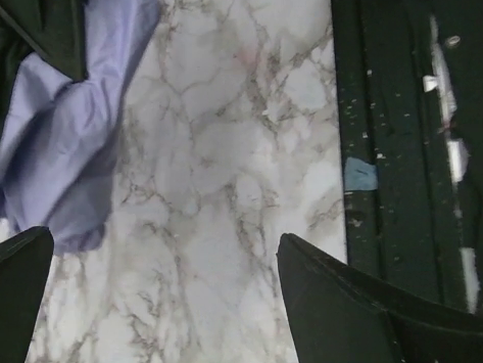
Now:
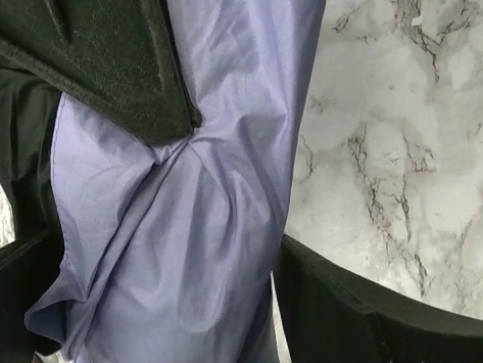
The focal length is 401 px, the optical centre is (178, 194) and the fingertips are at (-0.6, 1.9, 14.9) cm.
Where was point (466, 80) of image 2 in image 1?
[293, 148]
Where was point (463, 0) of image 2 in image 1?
[289, 103]
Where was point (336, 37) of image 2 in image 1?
[217, 119]
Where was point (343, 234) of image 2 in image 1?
[221, 255]
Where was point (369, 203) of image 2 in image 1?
[238, 231]
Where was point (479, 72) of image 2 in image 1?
[300, 144]
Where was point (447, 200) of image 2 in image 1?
[287, 226]
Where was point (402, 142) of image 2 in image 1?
[259, 187]
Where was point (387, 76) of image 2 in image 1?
[249, 145]
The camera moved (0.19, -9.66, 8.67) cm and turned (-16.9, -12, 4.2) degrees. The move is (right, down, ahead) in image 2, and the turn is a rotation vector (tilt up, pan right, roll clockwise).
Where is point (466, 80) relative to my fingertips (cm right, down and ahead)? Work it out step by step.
Same point in image 1: (293, 148)
Lens distortion: small
With the camera's turn undone = (293, 148) rotated by (16.9, 12, -4.2) degrees = (398, -5)
Shift in y = -5 - 80 = -85 px
Pixels from centre = -5 - 194 = -199 px
Depth = (focal length * move down - pixels from centre * move ahead) / shift = (401 * (-9.66) - (-199) * 8.67) / (-85) = (-3873.66 - (-1725.33)) / (-85) = -2148.33 / (-85) = 25.3 cm
Right of the camera ≈ 18.4 cm
Down from the camera ≈ -7.2 cm
From the fingertips = (right, down, depth) - fingertips = (18.4, -7.2, 25.3) - (-0.6, 1.9, 14.9) = (19.0, -9.1, 10.4) cm
If I closed now, would that point be between the fingertips? no
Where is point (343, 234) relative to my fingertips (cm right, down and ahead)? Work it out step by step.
Same point in image 1: (221, 255)
Lens distortion: small
With the camera's turn undone = (221, 255) rotated by (16.9, 12, -4.2) degrees = (310, 129)
Shift in y = 129 - 234 = -105 px
Pixels from centre = 129 - 194 = -65 px
Depth = (focal length * move down - pixels from centre * move ahead) / shift = (401 * (-9.66) - (-65) * 8.67) / (-105) = (-3873.66 - (-563.55)) / (-105) = -3310.11 / (-105) = 31.5 cm
Right of the camera ≈ 13.1 cm
Down from the camera ≈ 3.2 cm
From the fingertips = (right, down, depth) - fingertips = (13.1, 3.2, 31.5) - (-0.6, 1.9, 14.9) = (13.7, 1.3, 16.6) cm
If I closed now, would that point be between the fingertips? no
